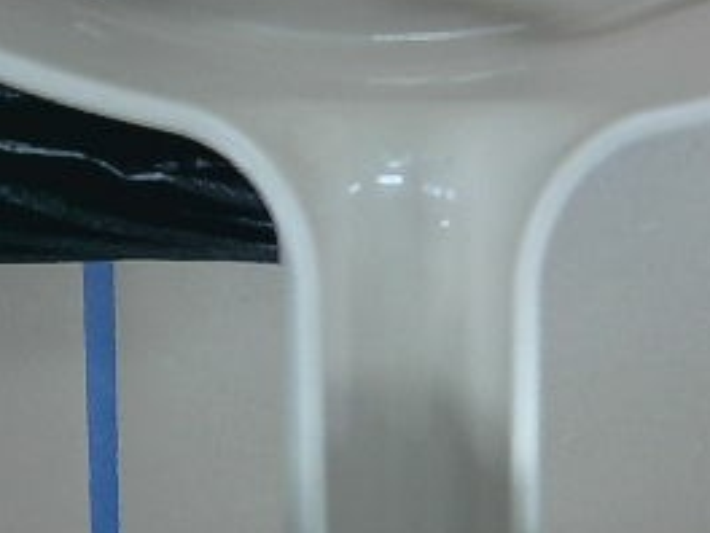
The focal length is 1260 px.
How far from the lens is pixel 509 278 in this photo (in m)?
0.144

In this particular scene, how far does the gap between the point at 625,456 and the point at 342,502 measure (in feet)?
1.050

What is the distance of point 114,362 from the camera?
40.2cm

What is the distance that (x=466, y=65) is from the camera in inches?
7.06

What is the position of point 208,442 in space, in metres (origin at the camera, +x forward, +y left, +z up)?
(0.417, 0.049, -0.059)

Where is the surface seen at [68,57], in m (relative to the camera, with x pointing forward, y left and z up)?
(0.153, 0.035, 0.025)

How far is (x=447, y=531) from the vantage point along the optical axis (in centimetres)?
14.4

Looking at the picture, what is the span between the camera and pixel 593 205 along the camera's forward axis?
0.413 metres

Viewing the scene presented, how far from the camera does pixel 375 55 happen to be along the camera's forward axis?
0.191 m

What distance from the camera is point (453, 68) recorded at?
180mm

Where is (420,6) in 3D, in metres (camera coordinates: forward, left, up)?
(0.199, -0.010, 0.041)

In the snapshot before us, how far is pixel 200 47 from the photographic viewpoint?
18.5cm

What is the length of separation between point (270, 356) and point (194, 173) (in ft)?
0.351

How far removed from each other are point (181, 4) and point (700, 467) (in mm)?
317

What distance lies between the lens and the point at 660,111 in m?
0.146

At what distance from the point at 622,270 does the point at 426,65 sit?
0.254m
